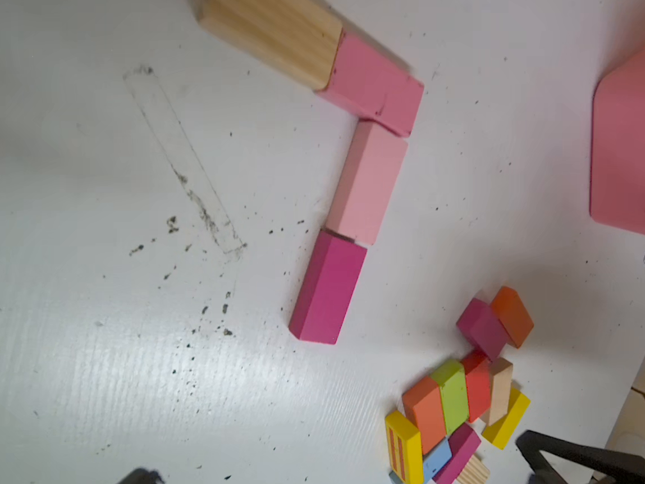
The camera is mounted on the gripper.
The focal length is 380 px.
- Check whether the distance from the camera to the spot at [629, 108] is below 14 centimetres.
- no
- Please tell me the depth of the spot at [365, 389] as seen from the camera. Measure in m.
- Roughly 0.272 metres from the viewpoint.
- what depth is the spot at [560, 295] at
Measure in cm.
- Maybe 39.2 centimetres.
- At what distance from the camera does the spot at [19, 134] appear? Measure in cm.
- About 15.1 centimetres.
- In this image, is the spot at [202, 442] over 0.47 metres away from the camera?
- no
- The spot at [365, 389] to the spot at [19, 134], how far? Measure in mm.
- It's about 236 millimetres.
